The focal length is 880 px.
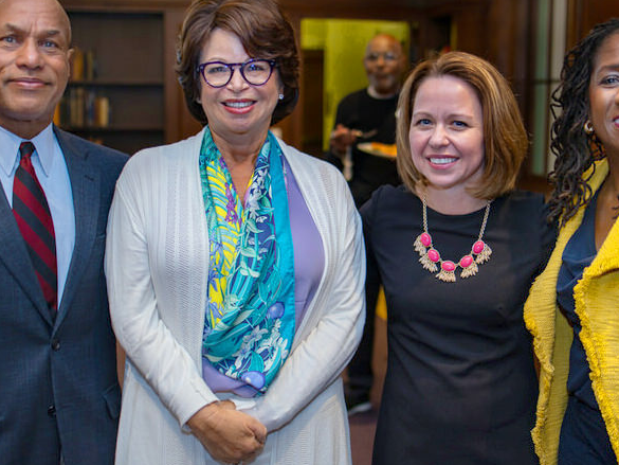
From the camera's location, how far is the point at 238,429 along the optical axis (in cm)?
172

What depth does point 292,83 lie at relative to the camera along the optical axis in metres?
1.96

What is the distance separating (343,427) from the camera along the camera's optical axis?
1941 mm

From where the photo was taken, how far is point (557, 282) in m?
1.77

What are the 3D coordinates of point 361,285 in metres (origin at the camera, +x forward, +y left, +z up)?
(1.91, -0.11, -0.11)

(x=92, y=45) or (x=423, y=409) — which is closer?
(x=423, y=409)

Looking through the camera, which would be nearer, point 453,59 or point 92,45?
point 453,59

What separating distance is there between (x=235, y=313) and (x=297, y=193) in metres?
0.31

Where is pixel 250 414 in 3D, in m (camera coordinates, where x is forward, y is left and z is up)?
(1.77, 0.12, -0.36)

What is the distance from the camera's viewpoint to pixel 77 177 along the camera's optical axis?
187 centimetres

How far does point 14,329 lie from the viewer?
1.74 meters

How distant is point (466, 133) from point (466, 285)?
32cm

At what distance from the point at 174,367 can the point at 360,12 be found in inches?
235

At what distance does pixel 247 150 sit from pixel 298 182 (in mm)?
131

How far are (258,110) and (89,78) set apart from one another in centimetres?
575

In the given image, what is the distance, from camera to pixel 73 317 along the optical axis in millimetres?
1785

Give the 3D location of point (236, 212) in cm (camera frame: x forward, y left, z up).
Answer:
(184, 15, 4)

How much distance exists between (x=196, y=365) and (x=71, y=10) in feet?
19.3

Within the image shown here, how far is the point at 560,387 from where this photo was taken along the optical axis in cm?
183

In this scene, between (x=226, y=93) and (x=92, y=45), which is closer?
(x=226, y=93)

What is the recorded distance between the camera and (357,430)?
4.13m
